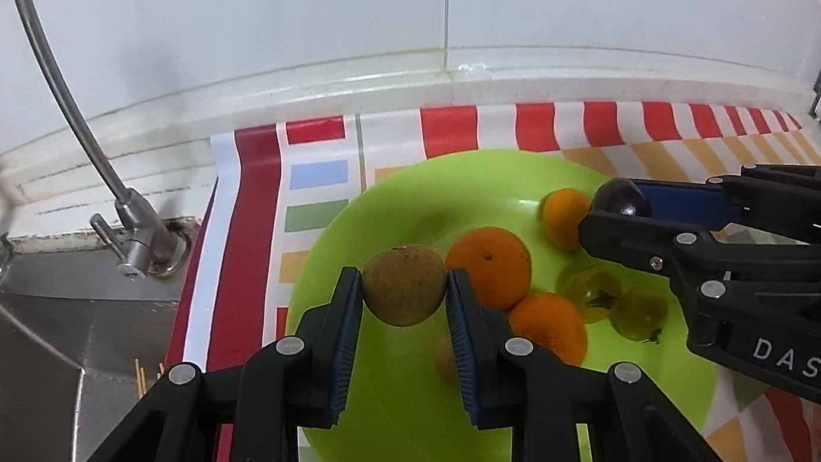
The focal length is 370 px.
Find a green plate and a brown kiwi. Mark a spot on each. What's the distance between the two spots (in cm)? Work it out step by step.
Green plate: at (406, 451), depth ≈ 11.6 cm
Brown kiwi: at (406, 279), depth ≈ 11.3 cm
Gap in the image plane ≈ 7.5 cm
Depth gap = 11.6 − 11.3 = 0.3 cm
Straight-line distance = √(gap in the image plane² + depth gap²) = √(7.5² + 0.3²) = 7.5 cm
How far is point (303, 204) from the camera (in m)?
0.228
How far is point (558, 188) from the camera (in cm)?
20.7
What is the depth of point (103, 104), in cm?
21.9
